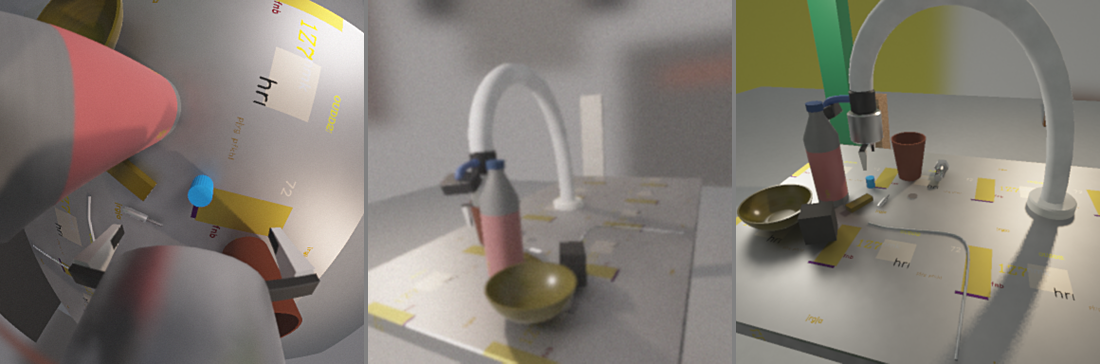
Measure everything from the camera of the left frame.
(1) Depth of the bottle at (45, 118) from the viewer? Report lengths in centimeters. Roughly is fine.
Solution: 3 cm
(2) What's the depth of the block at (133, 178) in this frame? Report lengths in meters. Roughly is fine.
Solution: 0.17 m
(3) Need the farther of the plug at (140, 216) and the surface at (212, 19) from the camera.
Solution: the plug at (140, 216)
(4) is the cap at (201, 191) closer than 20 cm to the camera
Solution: yep
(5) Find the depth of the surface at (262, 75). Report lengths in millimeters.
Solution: 123 mm
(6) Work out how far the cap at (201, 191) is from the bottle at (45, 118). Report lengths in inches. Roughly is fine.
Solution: 5 in
